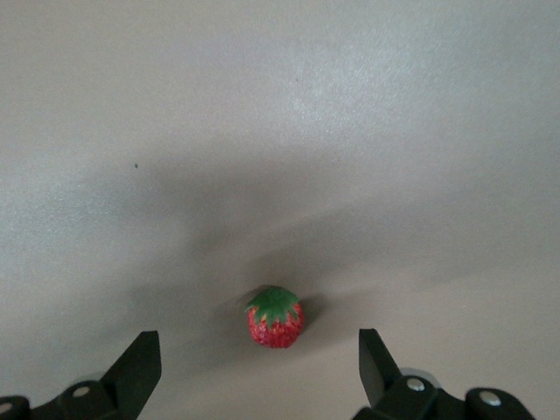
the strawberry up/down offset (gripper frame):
1 millimeter up
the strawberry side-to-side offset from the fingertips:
7 millimeters right
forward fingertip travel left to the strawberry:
20 millimeters
